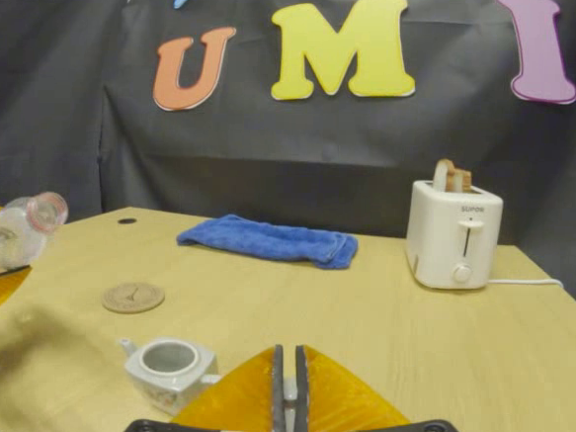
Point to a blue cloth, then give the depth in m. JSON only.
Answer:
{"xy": [272, 240], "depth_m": 0.665}

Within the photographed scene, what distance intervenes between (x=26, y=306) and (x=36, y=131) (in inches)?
38.42

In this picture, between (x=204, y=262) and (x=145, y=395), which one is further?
(x=204, y=262)

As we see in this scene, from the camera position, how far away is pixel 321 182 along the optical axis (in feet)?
2.631

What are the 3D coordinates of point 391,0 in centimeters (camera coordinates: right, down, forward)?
(25.0, -59.7, 59.7)

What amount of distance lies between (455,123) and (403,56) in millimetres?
208

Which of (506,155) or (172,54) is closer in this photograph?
(506,155)

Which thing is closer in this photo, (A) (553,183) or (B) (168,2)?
(A) (553,183)

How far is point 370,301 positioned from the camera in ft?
1.477

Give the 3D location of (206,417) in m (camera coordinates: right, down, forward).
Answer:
(-0.026, 0.072, 0.082)

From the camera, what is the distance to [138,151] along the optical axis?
3.554 ft

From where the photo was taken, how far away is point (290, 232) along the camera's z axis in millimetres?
706

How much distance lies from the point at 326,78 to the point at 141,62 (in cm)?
78.3

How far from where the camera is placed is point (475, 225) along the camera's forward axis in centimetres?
42.1

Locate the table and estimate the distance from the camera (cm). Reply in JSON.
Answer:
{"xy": [499, 380], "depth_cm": 24.4}

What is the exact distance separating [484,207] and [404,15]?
0.550 meters

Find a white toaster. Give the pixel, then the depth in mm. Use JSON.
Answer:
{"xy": [454, 235], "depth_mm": 443}

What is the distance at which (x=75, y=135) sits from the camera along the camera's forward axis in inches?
42.97

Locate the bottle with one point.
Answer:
(19, 233)

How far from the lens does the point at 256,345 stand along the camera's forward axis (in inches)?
13.43

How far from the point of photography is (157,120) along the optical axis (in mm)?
1021
